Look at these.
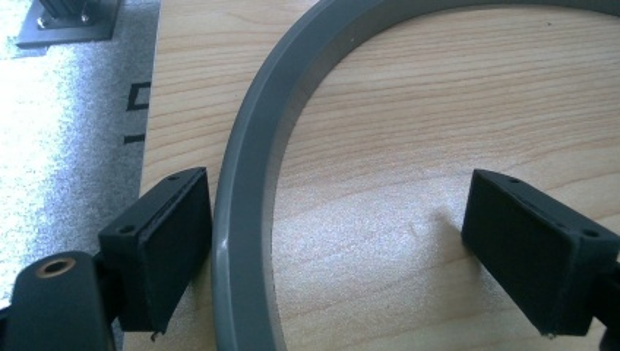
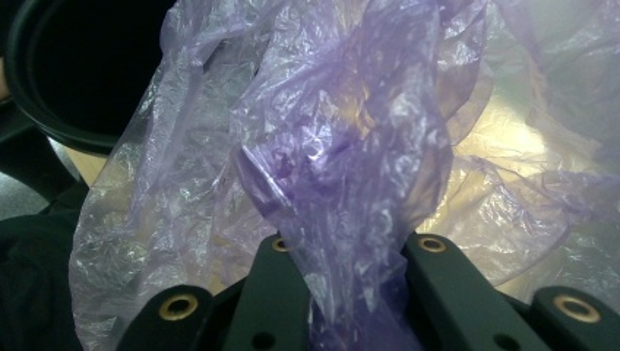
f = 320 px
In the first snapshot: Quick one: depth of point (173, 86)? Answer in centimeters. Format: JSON {"result_cm": 13.1}
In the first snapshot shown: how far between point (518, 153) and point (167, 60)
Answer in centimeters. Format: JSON {"result_cm": 14.8}
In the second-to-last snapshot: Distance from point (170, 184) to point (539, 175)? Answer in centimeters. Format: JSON {"result_cm": 12.3}
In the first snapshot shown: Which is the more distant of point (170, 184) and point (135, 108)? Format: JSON {"result": "point (135, 108)"}
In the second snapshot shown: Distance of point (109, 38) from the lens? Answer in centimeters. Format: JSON {"result_cm": 35.8}
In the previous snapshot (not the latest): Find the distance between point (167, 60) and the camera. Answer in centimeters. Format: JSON {"result_cm": 13.8}
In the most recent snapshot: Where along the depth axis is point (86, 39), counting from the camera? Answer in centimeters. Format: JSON {"result_cm": 34.5}
